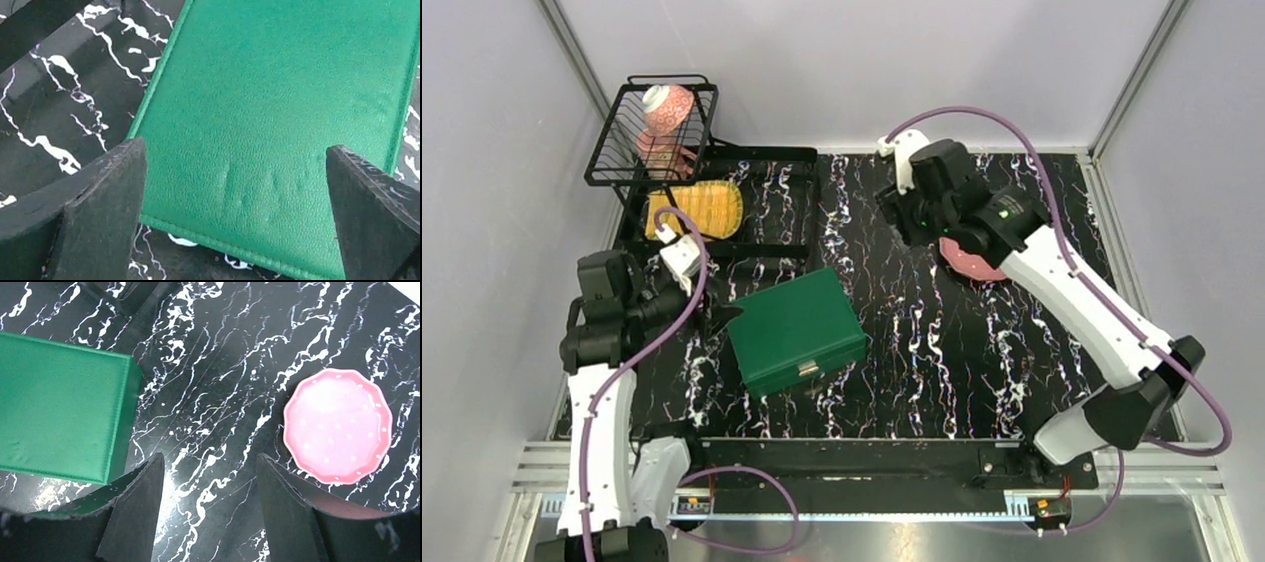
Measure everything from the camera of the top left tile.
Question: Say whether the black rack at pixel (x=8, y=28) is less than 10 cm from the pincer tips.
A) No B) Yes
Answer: A

